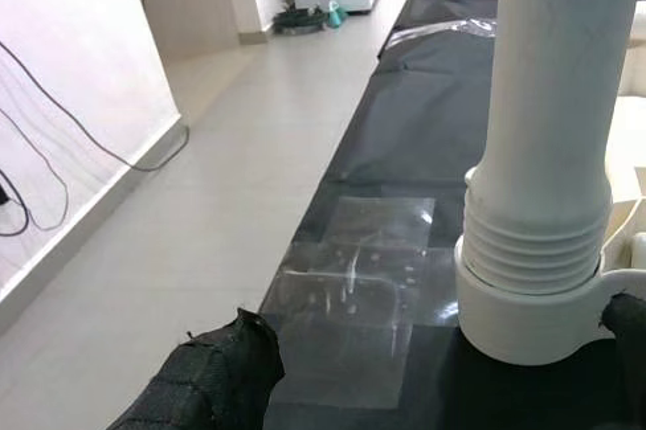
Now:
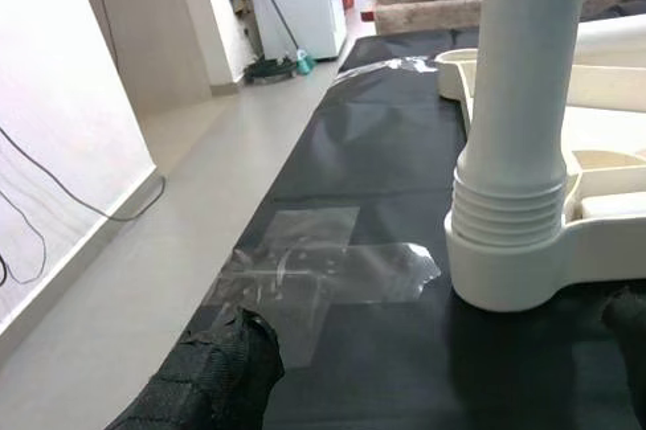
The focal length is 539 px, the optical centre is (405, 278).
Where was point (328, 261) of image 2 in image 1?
[406, 266]
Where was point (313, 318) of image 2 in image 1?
[395, 342]
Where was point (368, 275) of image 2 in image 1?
hidden
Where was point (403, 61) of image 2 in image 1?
[467, 23]
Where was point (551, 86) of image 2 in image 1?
moved
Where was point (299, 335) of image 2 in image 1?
[382, 364]
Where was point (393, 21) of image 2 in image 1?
out of view
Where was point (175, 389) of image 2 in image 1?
on the gripper
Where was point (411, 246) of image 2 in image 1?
hidden
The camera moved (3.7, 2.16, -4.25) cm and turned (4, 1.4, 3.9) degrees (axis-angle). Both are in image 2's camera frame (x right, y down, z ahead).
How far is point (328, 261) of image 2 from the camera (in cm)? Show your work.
In image 1: (406, 266)
Lens distortion: small
With the camera's turn undone = (406, 266) rotated by (-4, -1.4, -3.9) degrees = (393, 304)
Parallax in x = 393 − 328 = 65 px
Pixels from centre = 393 − 405 = -12 px
Depth = (focal length × move right − pixels from centre × move ahead) ÷ parallax = (539 × 3.7 − (-12) × (-4.25)) ÷ 65 = (1994.3 − 51) ÷ 65 = 1943.3 ÷ 65 = 29.9 cm
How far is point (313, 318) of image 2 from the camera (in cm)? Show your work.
In image 1: (395, 342)
Lens distortion: small
With the camera's turn undone = (395, 342) rotated by (-4, -1.4, -3.9) degrees = (387, 382)
Parallax in x = 387 − 313 = 74 px
Pixels from centre = 387 − 405 = -18 px
Depth = (focal length × move right − pixels from centre × move ahead) ÷ parallax = (539 × 3.7 − (-18) × (-4.25)) ÷ 74 = (1994.3 − 76.5) ÷ 74 = 1917.8 ÷ 74 = 25.9 cm
